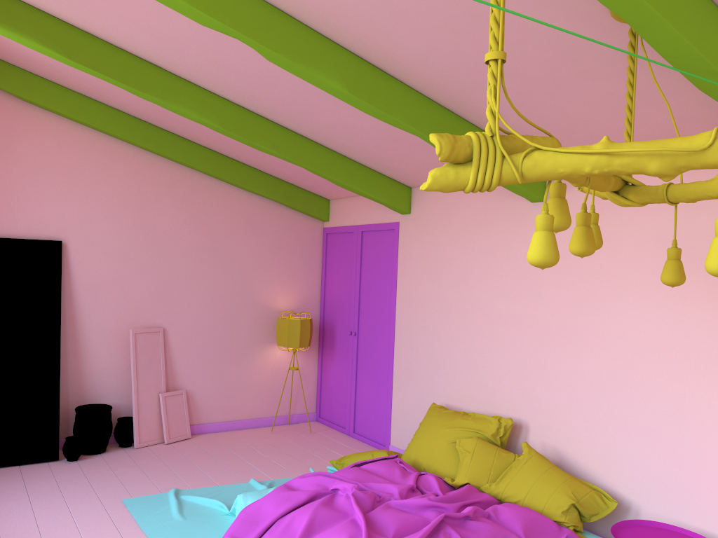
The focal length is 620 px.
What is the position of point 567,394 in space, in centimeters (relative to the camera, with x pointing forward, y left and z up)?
(492, -165, -93)

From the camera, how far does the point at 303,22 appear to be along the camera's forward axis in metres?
3.89

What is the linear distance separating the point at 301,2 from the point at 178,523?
385 centimetres

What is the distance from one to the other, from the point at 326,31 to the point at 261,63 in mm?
880

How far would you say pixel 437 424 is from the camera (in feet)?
18.1

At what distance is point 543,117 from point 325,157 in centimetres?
241

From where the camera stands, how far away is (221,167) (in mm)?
7333

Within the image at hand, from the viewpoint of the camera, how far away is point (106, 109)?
662 cm

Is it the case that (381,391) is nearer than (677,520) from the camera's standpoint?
No

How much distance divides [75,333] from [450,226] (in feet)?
13.5

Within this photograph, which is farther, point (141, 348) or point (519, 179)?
point (141, 348)

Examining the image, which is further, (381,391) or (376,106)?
(381,391)

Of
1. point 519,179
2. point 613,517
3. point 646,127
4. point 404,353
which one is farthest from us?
point 404,353

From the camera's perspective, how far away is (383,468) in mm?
5110

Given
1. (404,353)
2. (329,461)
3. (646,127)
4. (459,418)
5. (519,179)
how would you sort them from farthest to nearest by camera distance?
(404,353), (329,461), (459,418), (646,127), (519,179)

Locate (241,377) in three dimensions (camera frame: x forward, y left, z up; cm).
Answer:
(769, 145, -126)

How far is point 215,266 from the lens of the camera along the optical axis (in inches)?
294

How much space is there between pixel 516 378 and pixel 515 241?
1193 millimetres

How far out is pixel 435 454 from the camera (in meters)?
5.30

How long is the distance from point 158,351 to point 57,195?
1990 millimetres

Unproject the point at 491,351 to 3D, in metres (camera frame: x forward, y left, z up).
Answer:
(5.63, -1.20, -0.68)

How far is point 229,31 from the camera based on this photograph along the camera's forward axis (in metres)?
3.69

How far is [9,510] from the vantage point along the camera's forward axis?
16.2 ft
